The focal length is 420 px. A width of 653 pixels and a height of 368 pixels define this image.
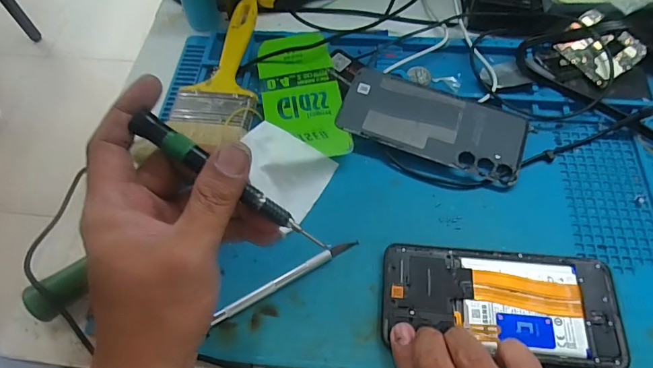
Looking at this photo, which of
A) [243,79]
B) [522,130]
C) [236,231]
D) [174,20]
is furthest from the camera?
[174,20]

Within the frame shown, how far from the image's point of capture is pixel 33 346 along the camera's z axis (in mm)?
309

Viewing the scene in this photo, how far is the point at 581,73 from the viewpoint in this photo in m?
0.40

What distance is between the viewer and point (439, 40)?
1.398 ft

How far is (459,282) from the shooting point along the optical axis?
30.9 centimetres

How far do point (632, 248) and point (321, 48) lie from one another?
31.7 cm

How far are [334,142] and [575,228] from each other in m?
0.20

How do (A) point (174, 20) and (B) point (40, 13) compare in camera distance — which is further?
(B) point (40, 13)

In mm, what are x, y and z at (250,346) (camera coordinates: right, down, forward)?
(-54, 115, 300)

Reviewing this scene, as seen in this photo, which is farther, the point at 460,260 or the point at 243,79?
the point at 243,79

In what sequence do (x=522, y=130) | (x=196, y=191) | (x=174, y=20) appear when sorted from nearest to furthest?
(x=196, y=191) < (x=522, y=130) < (x=174, y=20)

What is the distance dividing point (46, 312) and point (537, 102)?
1.428 ft

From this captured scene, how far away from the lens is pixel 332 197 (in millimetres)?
355

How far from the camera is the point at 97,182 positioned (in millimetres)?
228

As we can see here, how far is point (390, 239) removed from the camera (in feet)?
1.09

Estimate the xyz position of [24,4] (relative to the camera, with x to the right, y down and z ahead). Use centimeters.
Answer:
(-105.1, -62.4, 147.6)

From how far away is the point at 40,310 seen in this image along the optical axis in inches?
11.68

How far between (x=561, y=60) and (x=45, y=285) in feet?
1.56

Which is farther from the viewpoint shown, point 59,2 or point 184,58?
point 59,2

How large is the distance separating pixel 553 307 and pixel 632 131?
0.612ft

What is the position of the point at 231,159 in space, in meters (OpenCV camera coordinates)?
(-0.052, -0.013, 0.230)

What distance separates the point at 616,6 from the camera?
1.292 feet

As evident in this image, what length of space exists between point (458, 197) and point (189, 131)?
0.23 metres
